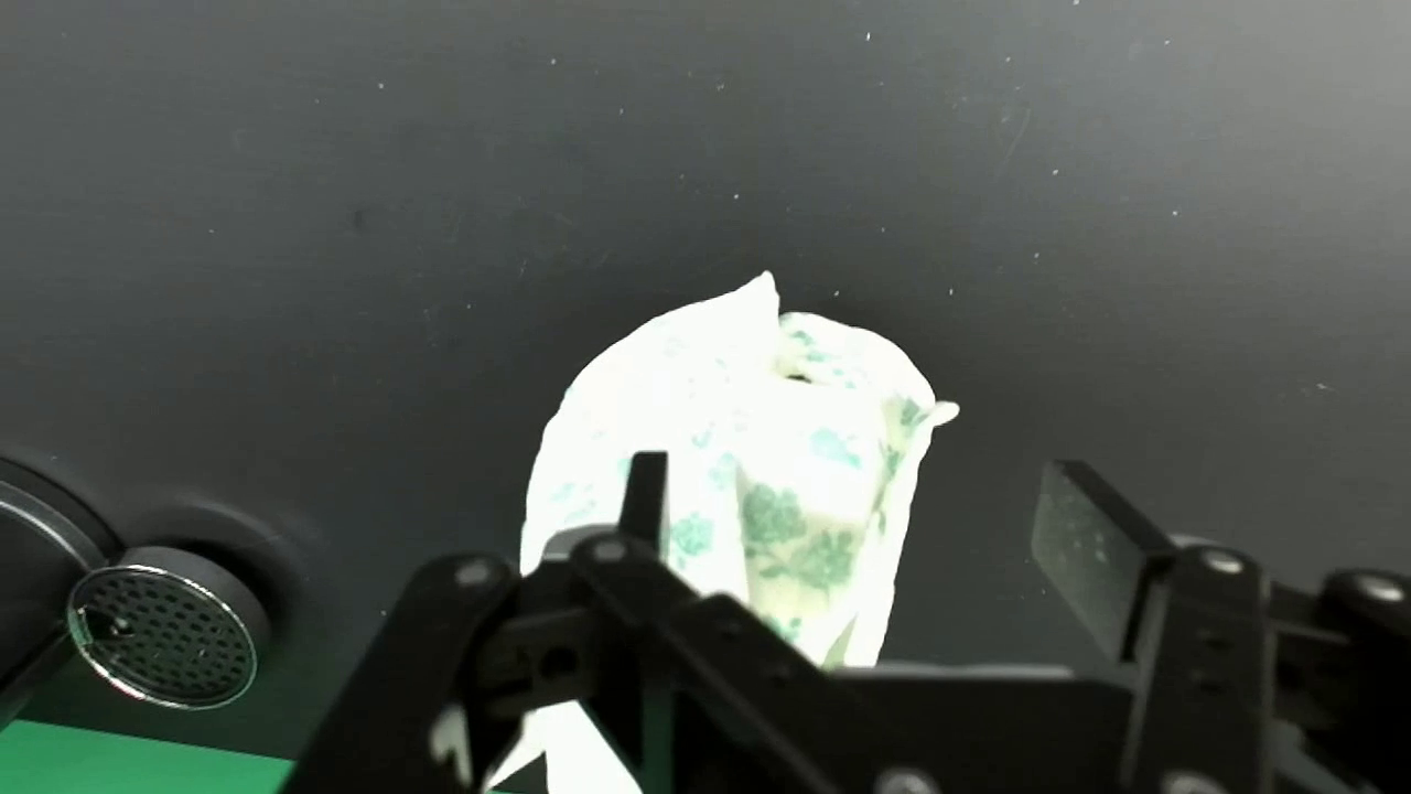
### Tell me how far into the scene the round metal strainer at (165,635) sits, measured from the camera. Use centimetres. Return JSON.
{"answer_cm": 40}

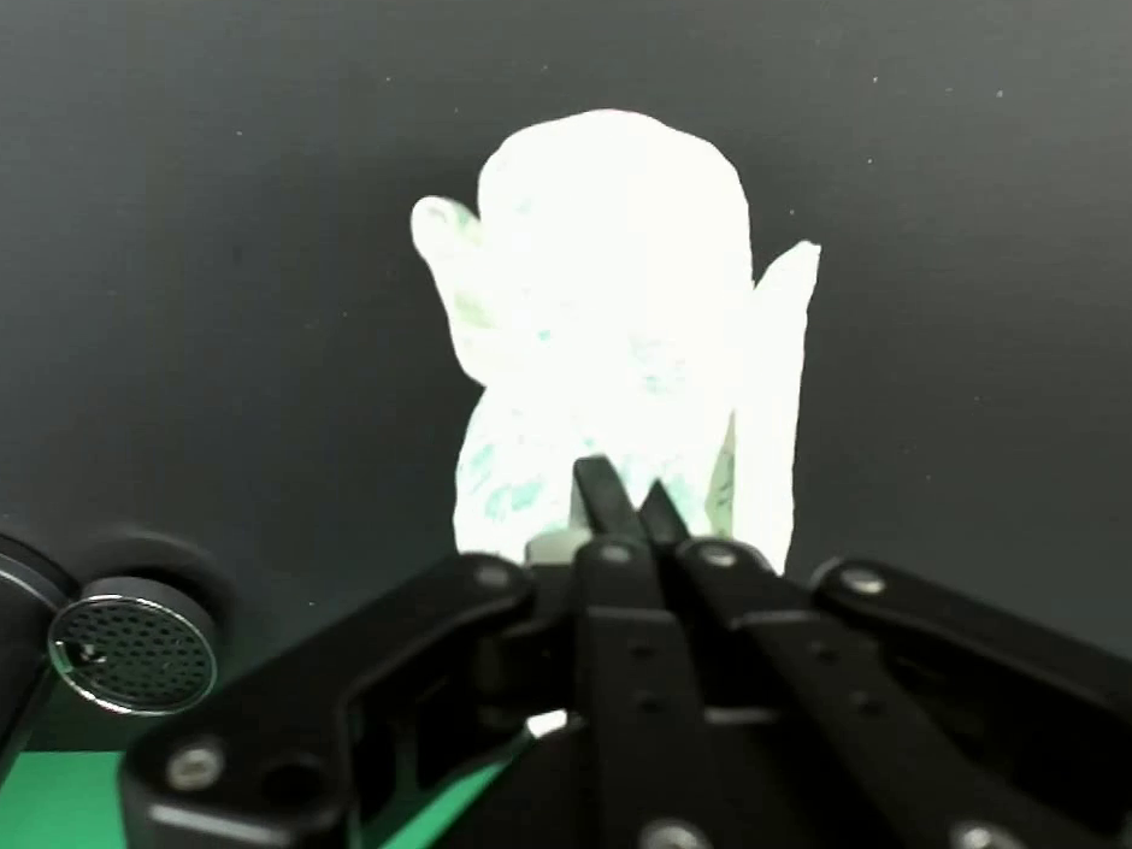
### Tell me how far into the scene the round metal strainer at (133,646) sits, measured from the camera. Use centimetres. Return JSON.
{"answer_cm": 48}

